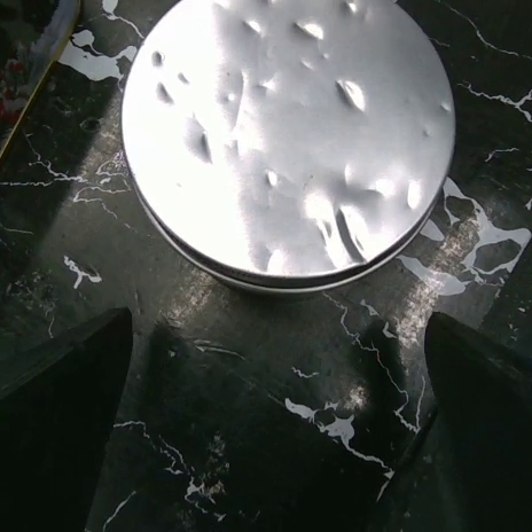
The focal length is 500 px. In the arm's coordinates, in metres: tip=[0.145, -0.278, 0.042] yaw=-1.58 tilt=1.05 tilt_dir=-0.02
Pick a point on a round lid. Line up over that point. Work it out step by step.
Round lid: pixel (288, 118)
Going straight down, the gripper lands at: (277, 324)
Error right in the image ≈ 0.003 m
Error up in the image ≈ 0.046 m
Image right, in the arm's axes = (cos(yaw), sin(yaw)) = (cos(-1.58), sin(-1.58)) = (-0.009, -1.000)
Image up, in the arm's axes = (-sin(yaw), cos(yaw)) = (1.000, -0.009)
Move = error right · image right + error up · image up = 0.003 · (-0.009, -1.000) + 0.046 · (1.000, -0.009) = (0.046, -0.003) m
Target = tip + move = (0.145, -0.278) + (0.046, -0.003) = (0.191, -0.281) m
Distance to move = √(0.046² + (-0.003)²) = 0.046 m
Already lined up (within 0.02 m)? 0.046 ≥ 0.02, so no
